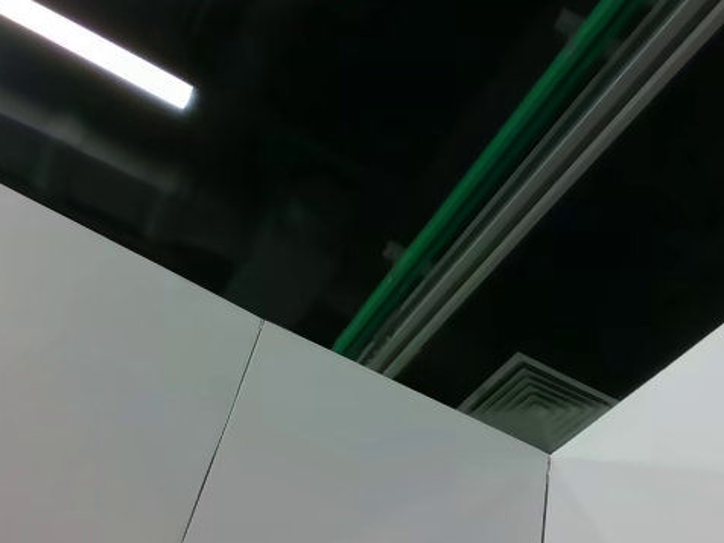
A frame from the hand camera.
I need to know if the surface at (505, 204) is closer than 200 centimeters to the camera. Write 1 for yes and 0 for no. 0
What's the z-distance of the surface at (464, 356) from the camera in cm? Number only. 322
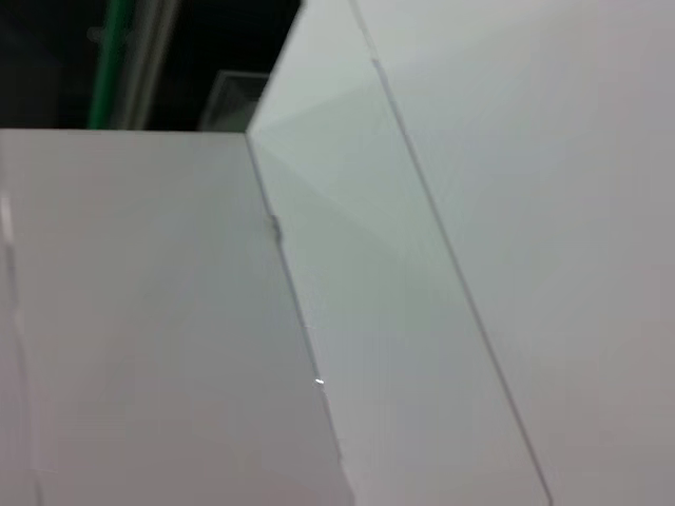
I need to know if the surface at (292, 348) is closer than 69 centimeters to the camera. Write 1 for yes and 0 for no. 0
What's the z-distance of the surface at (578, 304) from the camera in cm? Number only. 55
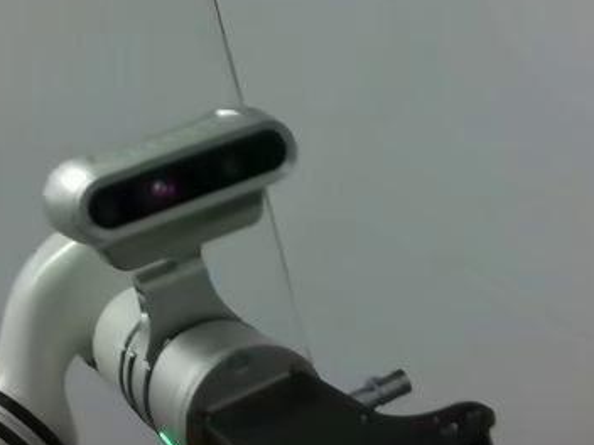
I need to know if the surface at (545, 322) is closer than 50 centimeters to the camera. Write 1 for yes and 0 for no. 0
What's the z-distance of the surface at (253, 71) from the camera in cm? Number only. 86
